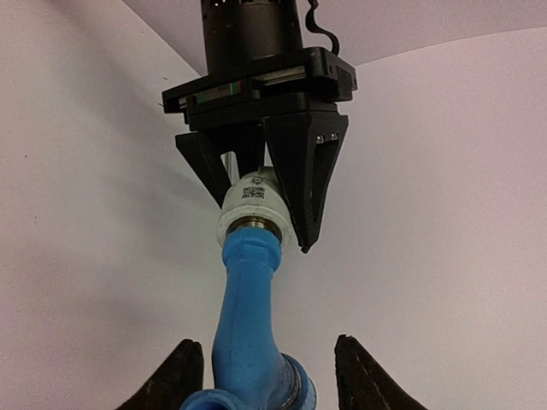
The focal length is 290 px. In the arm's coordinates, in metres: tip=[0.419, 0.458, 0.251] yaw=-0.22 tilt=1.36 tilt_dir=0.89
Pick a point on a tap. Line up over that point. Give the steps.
Tap: at (245, 317)
Spot straight below the gripper: (19, 331)
Gap right in the image: about -0.012 m (measured parallel to the ground, though from here the point appears right of the landing spot)
Gap up in the image: about 0.011 m
Image right, in the arm's axes = (cos(yaw), sin(yaw)) = (cos(-0.22), sin(-0.22)) = (0.976, -0.218)
Image up, in the arm's axes = (-sin(yaw), cos(yaw)) = (0.218, 0.976)
Move = gap right * image right + gap up * image up = -0.012 * (0.976, -0.218) + 0.011 * (0.218, 0.976) = (-0.009, 0.013) m
Target = tip + move = (0.419, 0.458) + (-0.009, 0.013) = (0.410, 0.471) m
Length of the move = sqrt((-0.009)^2 + 0.013^2) = 0.016 m
Lined up already (within 0.02 m)? 0.016 < 0.02, so yes
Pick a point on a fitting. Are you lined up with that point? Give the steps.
Fitting: at (254, 205)
Spot straight below the gripper: (19, 331)
Gap right in the image: about 0.001 m
Gap up in the image: about 0.065 m
Image right, in the arm's axes = (cos(yaw), sin(yaw)) = (cos(-0.22), sin(-0.22)) = (0.976, -0.218)
Image up, in the arm's axes = (-sin(yaw), cos(yaw)) = (0.218, 0.976)
Move = gap right * image right + gap up * image up = 0.001 * (0.976, -0.218) + 0.065 * (0.218, 0.976) = (0.015, 0.063) m
Target = tip + move = (0.419, 0.458) + (0.015, 0.063) = (0.434, 0.521) m
Length of the move = sqrt(0.015^2 + 0.063^2) = 0.065 m
Lined up (within 0.02 m)? 0.065 >= 0.02, so no
